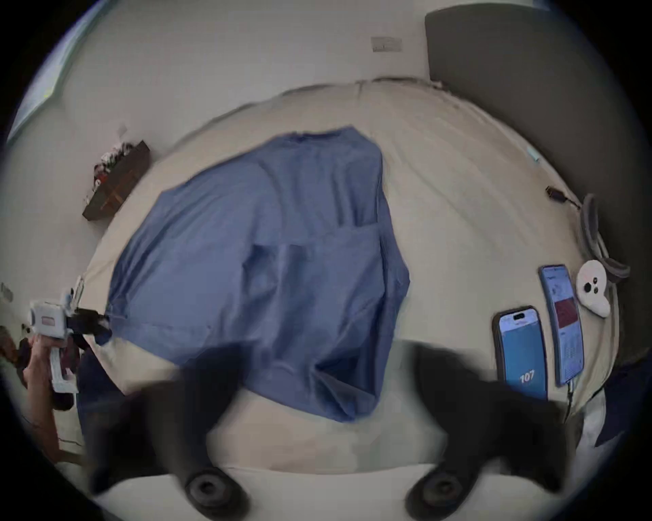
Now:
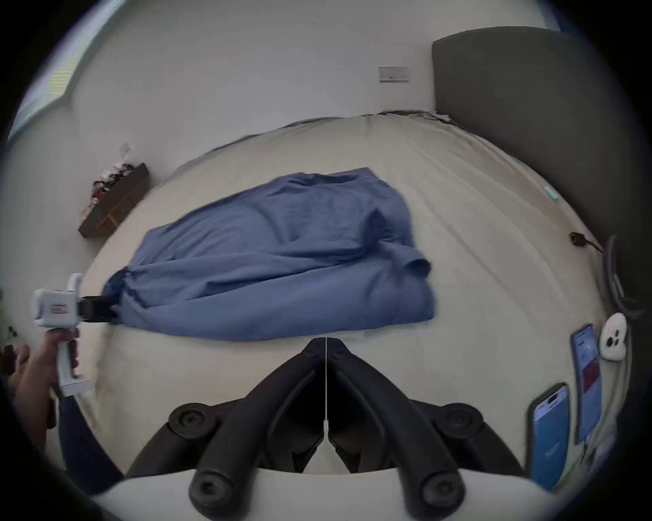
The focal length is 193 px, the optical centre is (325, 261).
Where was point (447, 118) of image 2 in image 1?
[440, 85]
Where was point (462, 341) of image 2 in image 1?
[414, 250]
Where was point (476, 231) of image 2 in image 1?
[439, 174]
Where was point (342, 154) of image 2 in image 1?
[331, 117]
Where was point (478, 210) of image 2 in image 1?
[445, 159]
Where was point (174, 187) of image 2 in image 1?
[176, 158]
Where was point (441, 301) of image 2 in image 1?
[398, 220]
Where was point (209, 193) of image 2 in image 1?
[211, 158]
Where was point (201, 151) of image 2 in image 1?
[199, 123]
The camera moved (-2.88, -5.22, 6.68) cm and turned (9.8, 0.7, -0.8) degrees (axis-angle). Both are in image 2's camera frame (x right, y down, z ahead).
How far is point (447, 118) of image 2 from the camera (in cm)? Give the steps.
In image 1: (440, 85)
Lens distortion: too large to triangulate
Depth by eye ≈ 66.9 cm
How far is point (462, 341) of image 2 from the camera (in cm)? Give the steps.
In image 1: (414, 250)
Lens distortion: too large to triangulate
Depth by eye ≈ 14.5 cm
